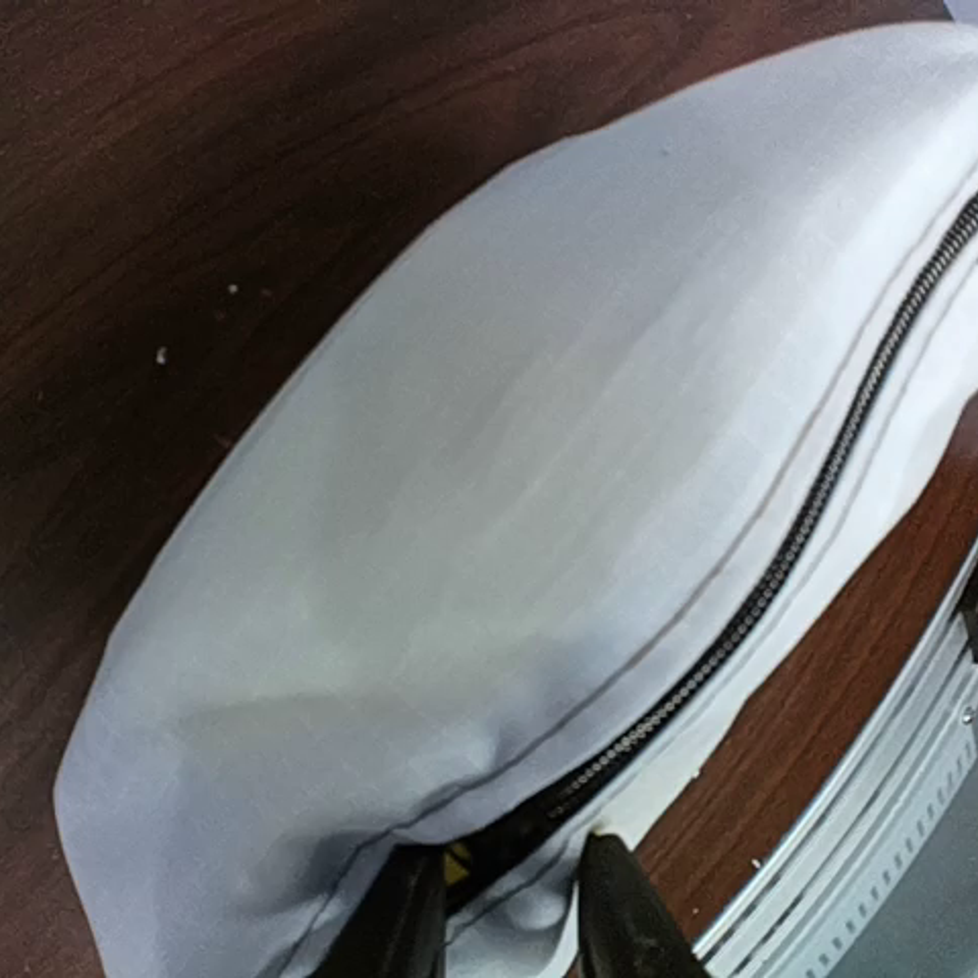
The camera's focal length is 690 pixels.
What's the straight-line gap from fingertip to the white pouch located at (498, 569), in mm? The white pouch located at (498, 569) is 54mm away.
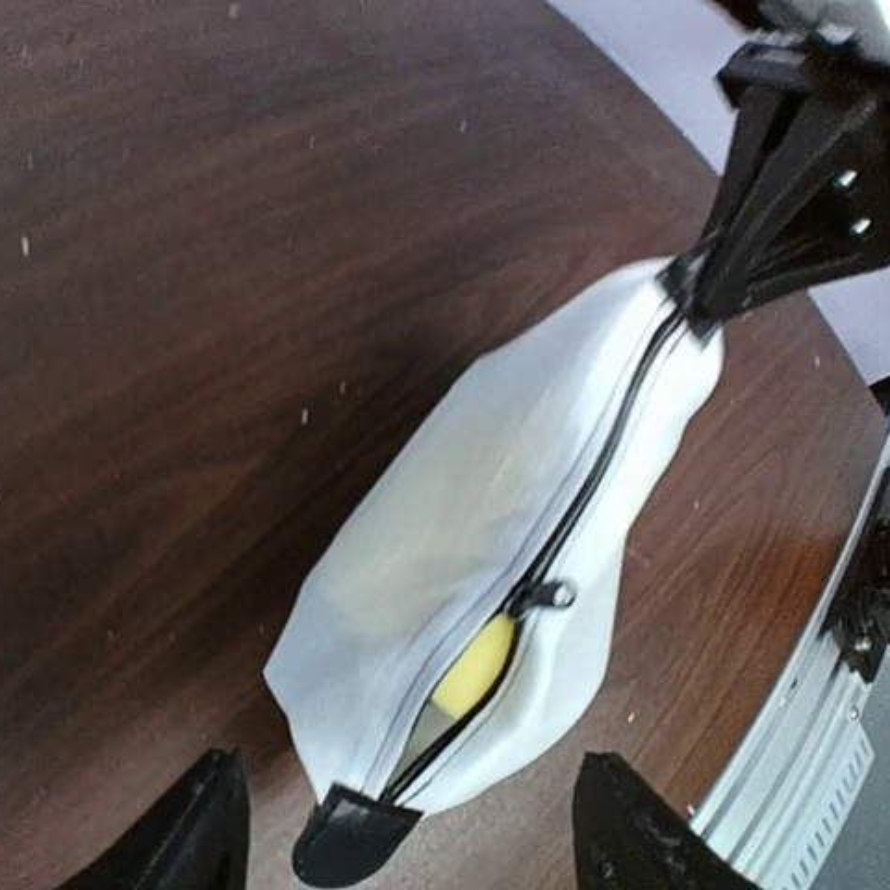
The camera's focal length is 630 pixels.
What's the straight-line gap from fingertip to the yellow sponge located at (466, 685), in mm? The yellow sponge located at (466, 685) is 64mm away.
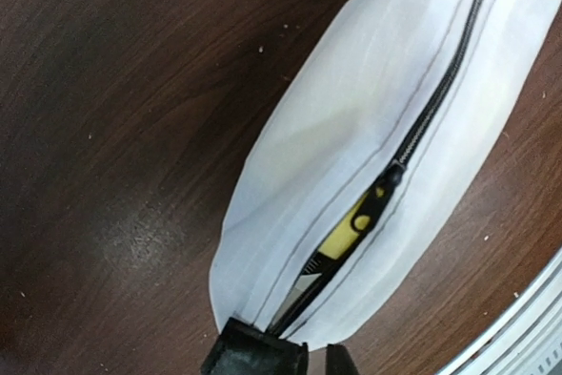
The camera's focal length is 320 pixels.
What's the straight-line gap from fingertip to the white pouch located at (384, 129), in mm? The white pouch located at (384, 129) is 73mm away.
